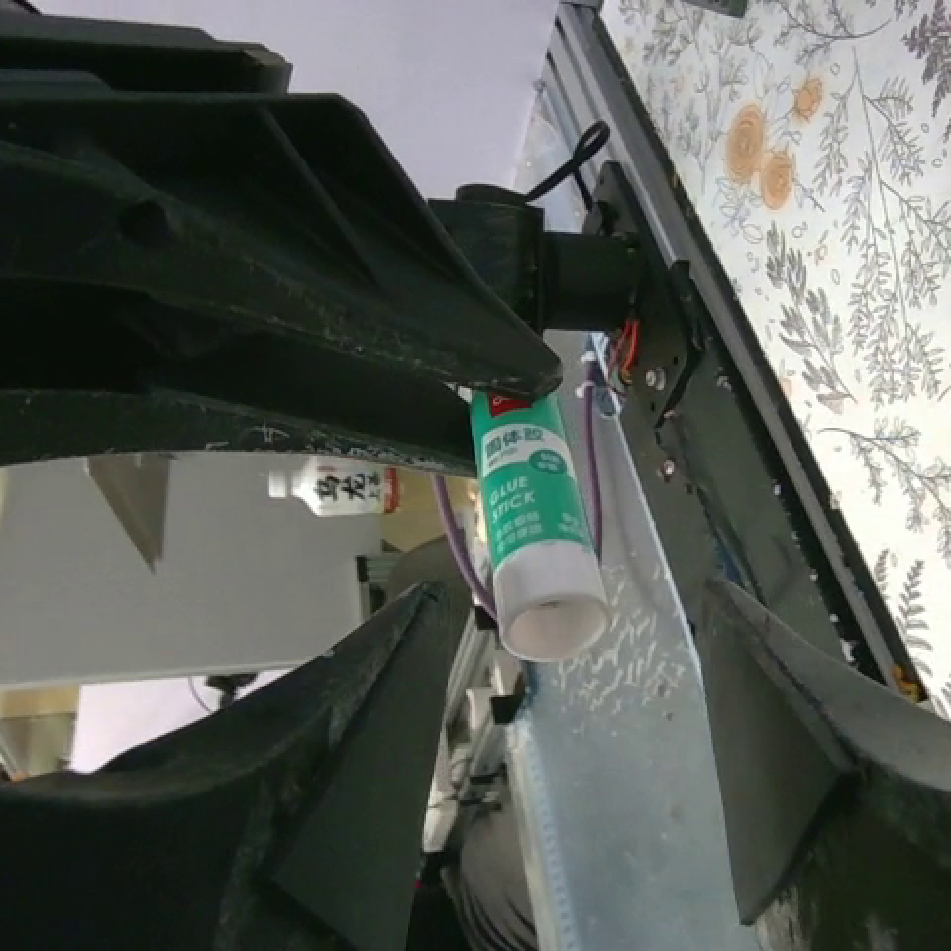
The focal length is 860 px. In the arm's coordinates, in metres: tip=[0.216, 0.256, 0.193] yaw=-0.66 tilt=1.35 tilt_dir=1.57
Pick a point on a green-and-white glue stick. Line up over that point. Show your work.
Green-and-white glue stick: at (549, 589)
Going straight down, the gripper lands at: (574, 590)
Gap right in the picture ~ 0.006 m (measured in the arm's xy plane; from this camera angle, the point appears left of the landing spot)
Gap up in the picture ~ 0.001 m
Picture right, in the arm's axes = (cos(yaw), sin(yaw)) = (cos(-0.66), sin(-0.66)) = (0.790, -0.613)
Picture up, in the arm's axes = (-sin(yaw), cos(yaw)) = (0.613, 0.790)
Move = gap right * picture right + gap up * picture up = 0.006 * (0.790, -0.613) + 0.001 * (0.613, 0.790) = (0.005, -0.003) m
New position = tip + move = (0.216, 0.256) + (0.005, -0.003) = (0.221, 0.253) m
Distance to move = sqrt(0.005**2 + (-0.003)**2) = 0.006 m
Lined up before the move (within 0.02 m)? 0.006 < 0.02, so yes
